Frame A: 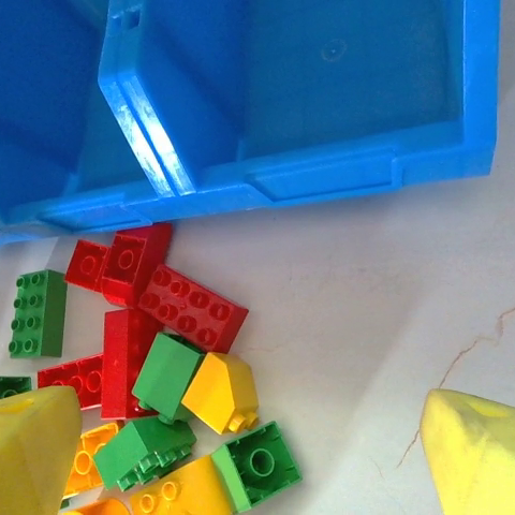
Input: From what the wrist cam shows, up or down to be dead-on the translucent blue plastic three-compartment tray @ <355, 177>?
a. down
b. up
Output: b
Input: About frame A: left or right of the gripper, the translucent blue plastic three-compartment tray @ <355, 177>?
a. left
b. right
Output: b
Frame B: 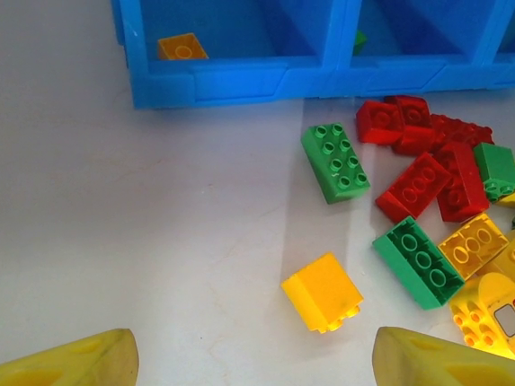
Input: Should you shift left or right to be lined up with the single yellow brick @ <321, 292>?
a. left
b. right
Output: b
